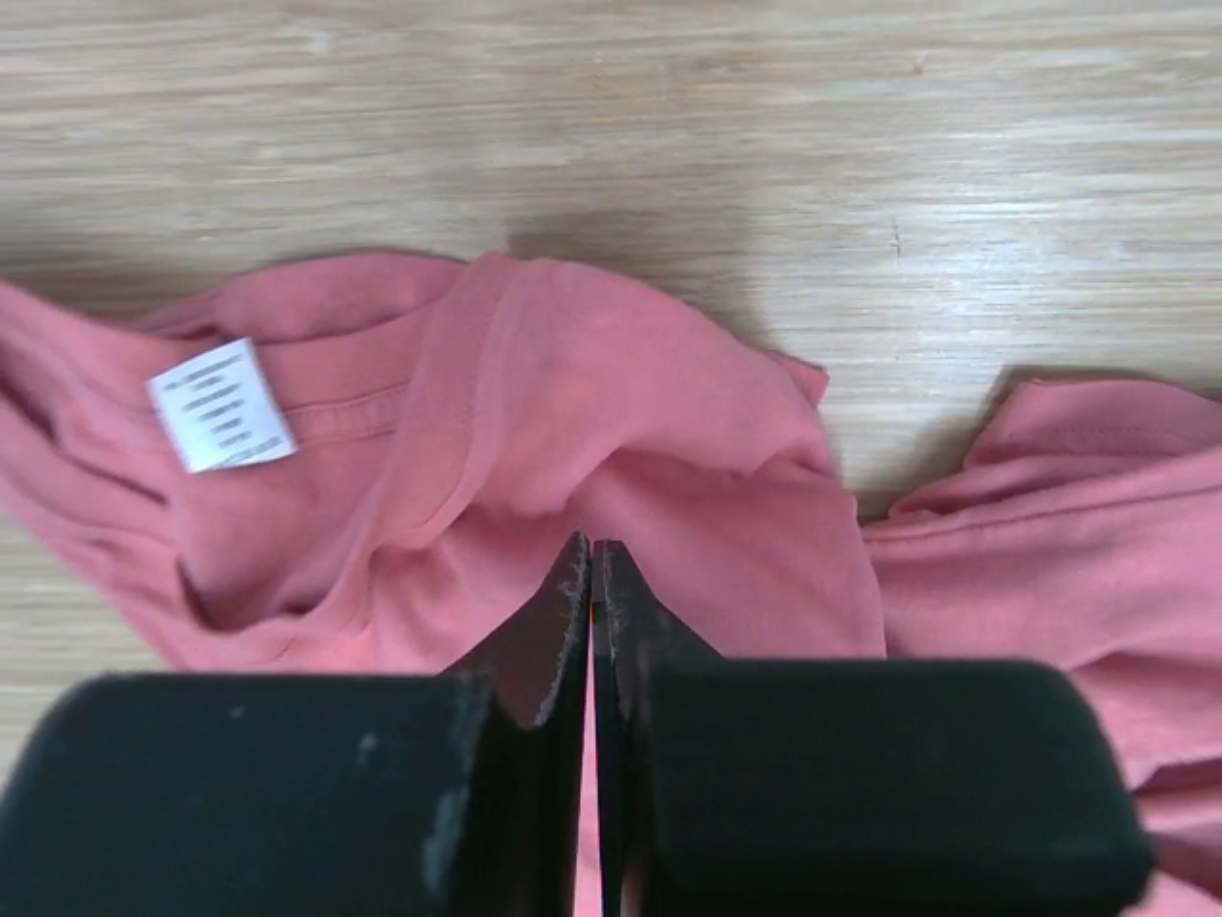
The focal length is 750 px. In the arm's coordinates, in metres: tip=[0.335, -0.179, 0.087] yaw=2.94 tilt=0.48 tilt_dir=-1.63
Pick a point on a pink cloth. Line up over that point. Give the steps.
Pink cloth: pixel (493, 405)
Going straight down, the gripper lands at: (610, 469)
Error right in the picture: about -0.026 m
Error up in the picture: about 0.019 m
Picture right, in the arm's axes = (cos(yaw), sin(yaw)) = (cos(2.94), sin(2.94)) = (-0.980, 0.200)
Picture up, in the arm's axes = (-sin(yaw), cos(yaw)) = (-0.200, -0.980)
Move = error right * picture right + error up * picture up = -0.026 * (-0.980, 0.200) + 0.019 * (-0.200, -0.980) = (0.022, -0.024) m
Target = tip + move = (0.335, -0.179) + (0.022, -0.024) = (0.357, -0.203) m
Length of the move = sqrt(0.022^2 + (-0.024)^2) = 0.033 m
Lined up before moving (within 0.02 m)? 0.033 >= 0.02, so no
